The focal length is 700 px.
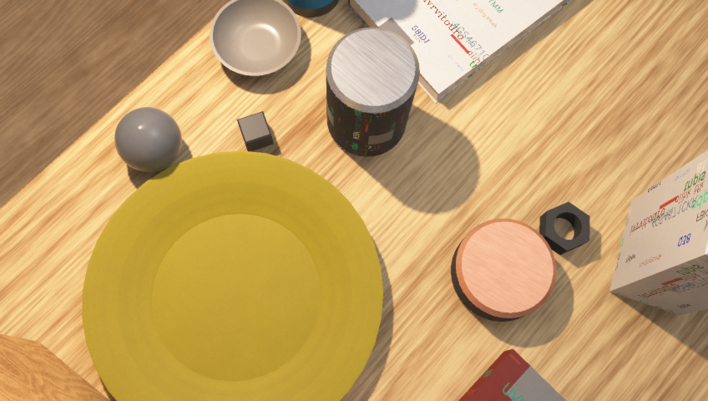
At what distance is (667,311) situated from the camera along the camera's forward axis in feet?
2.007

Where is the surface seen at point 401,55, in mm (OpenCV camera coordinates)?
(37, -114, 550)

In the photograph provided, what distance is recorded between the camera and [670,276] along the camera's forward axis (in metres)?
0.522

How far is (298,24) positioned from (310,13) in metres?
0.030

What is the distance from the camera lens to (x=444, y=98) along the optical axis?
661 millimetres

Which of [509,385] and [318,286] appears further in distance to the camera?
[318,286]

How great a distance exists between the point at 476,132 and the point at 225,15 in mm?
260

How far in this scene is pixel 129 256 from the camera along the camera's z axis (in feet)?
1.962

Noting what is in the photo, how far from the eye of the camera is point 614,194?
2.101 feet

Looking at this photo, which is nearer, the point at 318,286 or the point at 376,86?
the point at 376,86

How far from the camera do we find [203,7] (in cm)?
154.0

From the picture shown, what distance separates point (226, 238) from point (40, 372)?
18.3cm

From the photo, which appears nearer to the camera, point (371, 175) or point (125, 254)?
point (125, 254)

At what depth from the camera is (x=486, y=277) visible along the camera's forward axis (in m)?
0.580

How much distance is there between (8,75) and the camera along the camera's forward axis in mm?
1481

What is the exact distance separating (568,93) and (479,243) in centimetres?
18.7

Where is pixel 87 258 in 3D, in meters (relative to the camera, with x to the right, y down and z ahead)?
(-0.233, 0.051, 0.609)

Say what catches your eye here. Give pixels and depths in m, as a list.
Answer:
- ball (148, 139): 0.583 m
- can (370, 90): 0.541 m
- bowl (255, 36): 0.668 m
- nut (577, 223): 0.619 m
